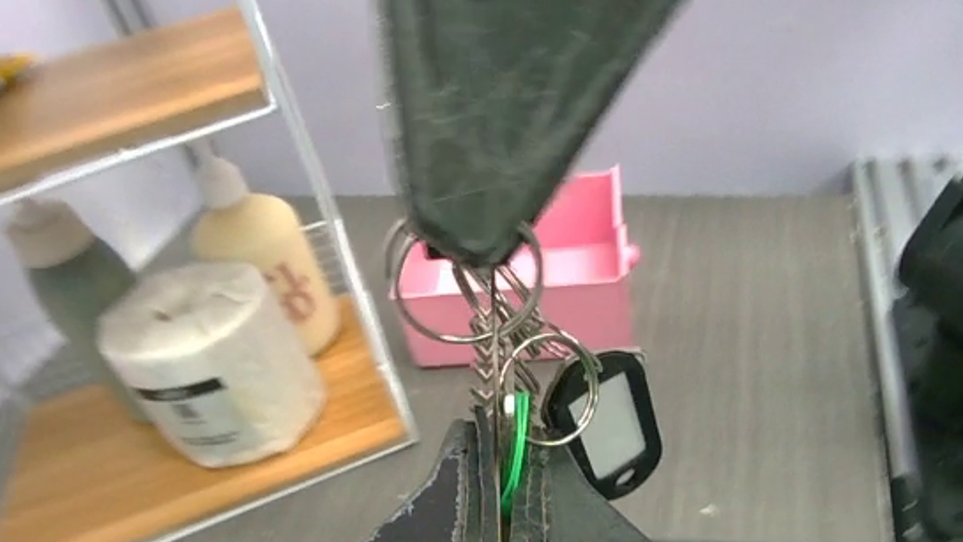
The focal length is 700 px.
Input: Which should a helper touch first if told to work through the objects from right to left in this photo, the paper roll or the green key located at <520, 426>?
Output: The green key.
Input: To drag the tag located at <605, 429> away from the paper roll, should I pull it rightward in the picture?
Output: Yes.
